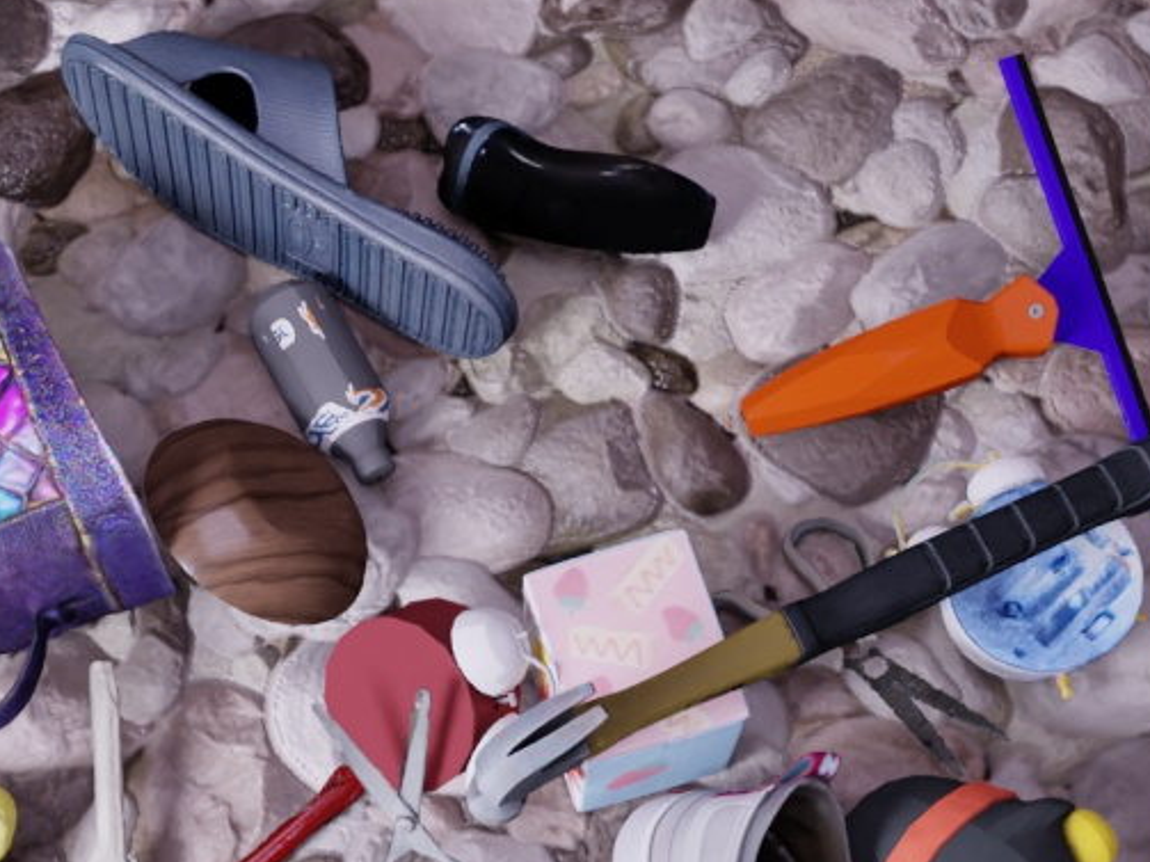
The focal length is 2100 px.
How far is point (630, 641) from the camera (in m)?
0.923
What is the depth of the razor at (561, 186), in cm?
106.2
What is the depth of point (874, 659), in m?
0.972
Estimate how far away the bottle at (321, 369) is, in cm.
103.6
